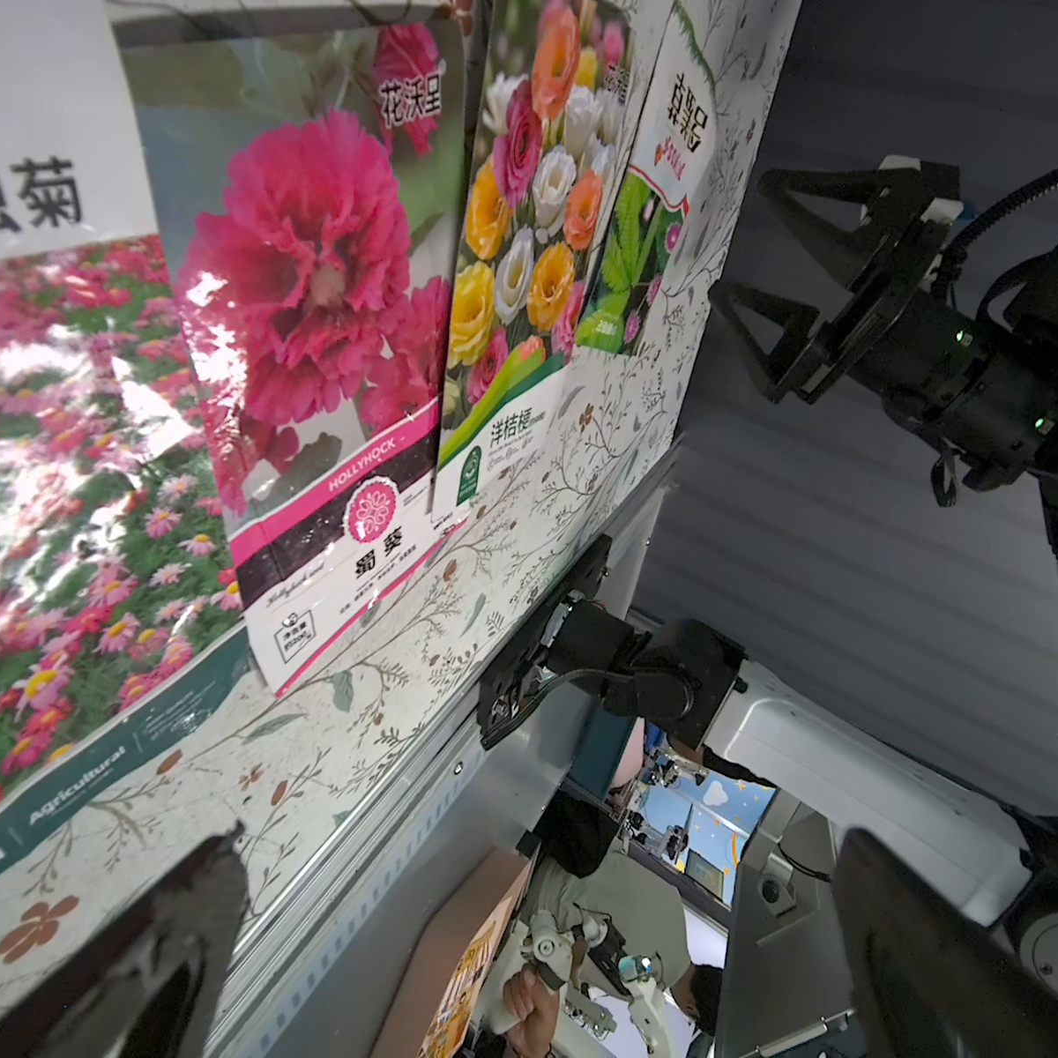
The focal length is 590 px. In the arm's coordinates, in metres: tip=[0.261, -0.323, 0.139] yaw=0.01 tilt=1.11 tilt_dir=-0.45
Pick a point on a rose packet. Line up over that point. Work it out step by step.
Rose packet: pixel (301, 137)
Where the gripper would land: (69, 566)
Gap right in the picture ≈ 0.090 m
Gap up in the picture ≈ 0.055 m
Picture right, in the arm's axes = (cos(yaw), sin(yaw)) = (cos(0.01), sin(0.01)) = (1.000, 0.010)
Picture up, in the arm's axes = (-sin(yaw), cos(yaw)) = (-0.010, 1.000)
Move = gap right · picture right + gap up · picture up = 0.090 · (1.000, 0.010) + 0.055 · (-0.010, 1.000) = (0.089, 0.056) m
Goal = tip + move = (0.261, -0.323) + (0.089, 0.056) = (0.350, -0.267) m
Distance to move = √(0.089² + 0.056²) = 0.105 m
Lined up before moving (within 0.02 m)? 0.105 ≥ 0.02, so no
